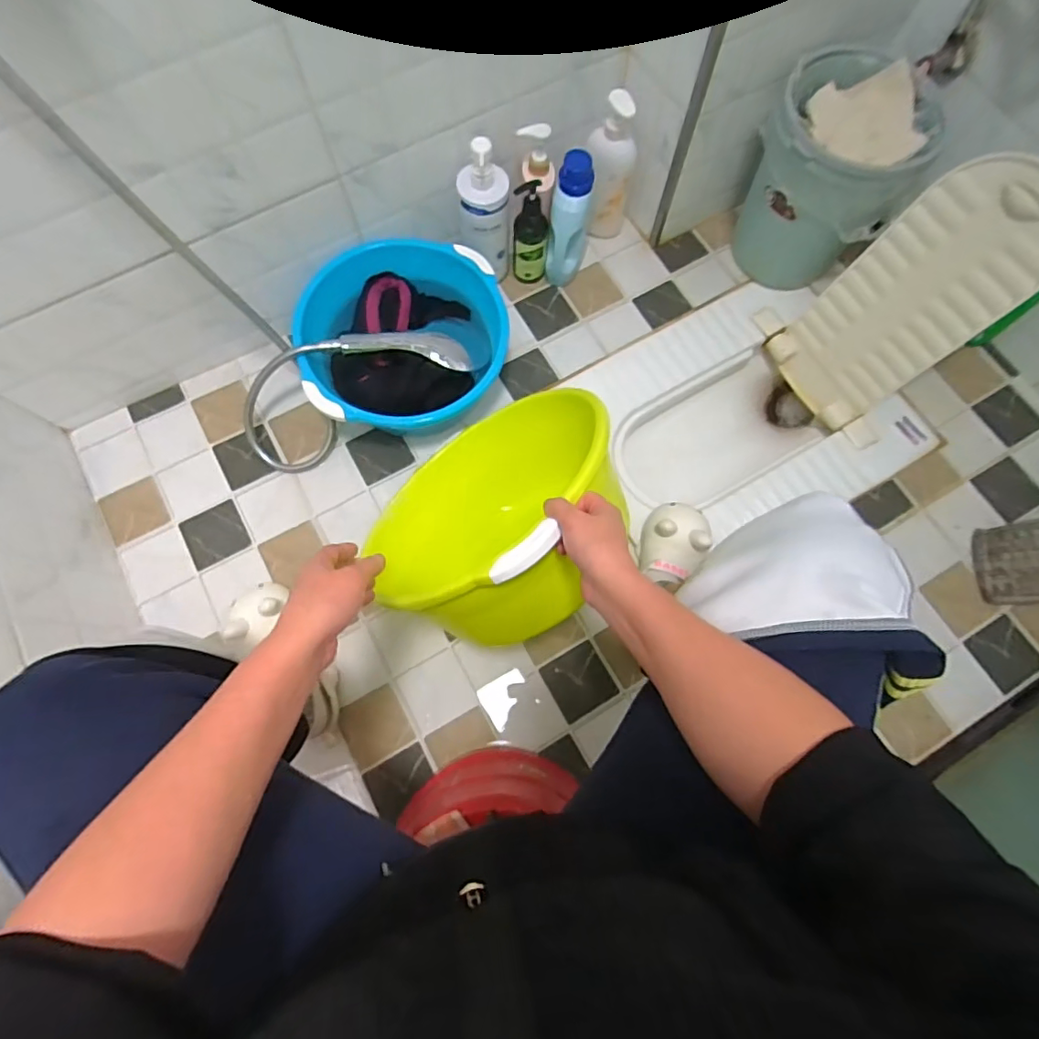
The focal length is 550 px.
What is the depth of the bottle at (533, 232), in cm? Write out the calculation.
Edge pixels: (531, 180), (530, 284)
Physical size ≈ 18.3 cm
Size in the image = sqrt((531 - 530)^2 + (284 - 180)^2) = 104 px
Depth = focal length * physical size / size in the image = 550 * 18.3 / 104 = 96.8 cm
